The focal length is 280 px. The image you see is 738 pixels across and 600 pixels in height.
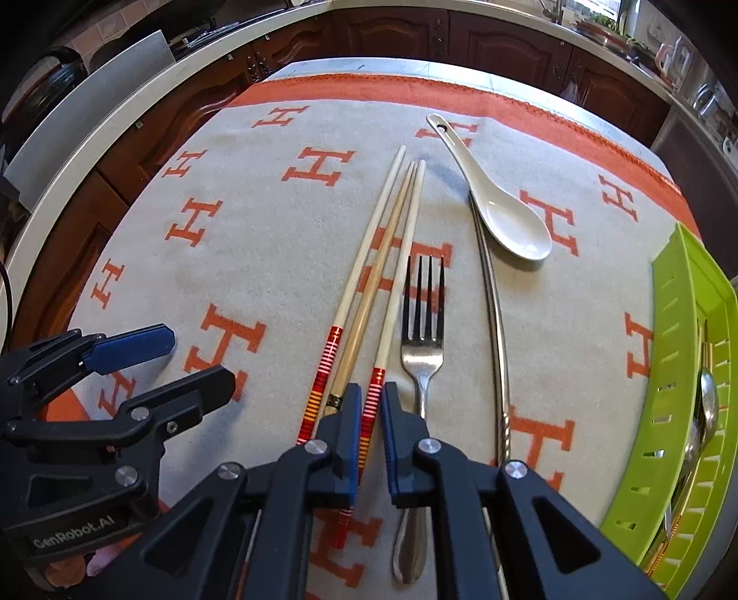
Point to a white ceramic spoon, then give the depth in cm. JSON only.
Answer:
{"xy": [502, 216], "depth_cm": 15.4}

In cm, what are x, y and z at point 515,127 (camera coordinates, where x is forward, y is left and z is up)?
(20.2, -14.2, 18.7)

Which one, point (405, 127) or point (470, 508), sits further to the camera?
point (405, 127)

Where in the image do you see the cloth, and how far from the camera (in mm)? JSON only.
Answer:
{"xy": [258, 241], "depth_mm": 168}

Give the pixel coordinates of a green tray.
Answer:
(669, 351)

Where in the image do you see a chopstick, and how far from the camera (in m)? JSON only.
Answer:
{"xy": [399, 271], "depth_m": 0.150}

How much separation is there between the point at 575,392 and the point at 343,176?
20.2 centimetres

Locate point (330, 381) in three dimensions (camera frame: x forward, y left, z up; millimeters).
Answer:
(133, 19, -31)

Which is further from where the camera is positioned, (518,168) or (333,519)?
(518,168)

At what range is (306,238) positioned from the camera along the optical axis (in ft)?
0.540

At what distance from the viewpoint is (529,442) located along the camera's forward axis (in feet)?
0.371

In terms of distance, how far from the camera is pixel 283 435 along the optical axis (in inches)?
4.90

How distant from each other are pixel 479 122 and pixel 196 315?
28.4cm

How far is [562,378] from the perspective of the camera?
0.401 ft

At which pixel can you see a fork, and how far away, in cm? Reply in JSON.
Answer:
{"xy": [422, 357], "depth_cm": 13.3}

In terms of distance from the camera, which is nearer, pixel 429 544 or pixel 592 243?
pixel 429 544

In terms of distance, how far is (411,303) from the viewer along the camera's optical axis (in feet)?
0.473

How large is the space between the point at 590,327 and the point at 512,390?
0.223ft

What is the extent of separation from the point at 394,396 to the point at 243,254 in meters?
0.129

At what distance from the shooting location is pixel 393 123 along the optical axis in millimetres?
207

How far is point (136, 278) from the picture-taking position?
0.561 feet

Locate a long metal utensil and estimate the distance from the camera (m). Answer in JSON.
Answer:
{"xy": [493, 297], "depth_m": 0.139}

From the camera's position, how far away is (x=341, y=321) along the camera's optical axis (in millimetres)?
143
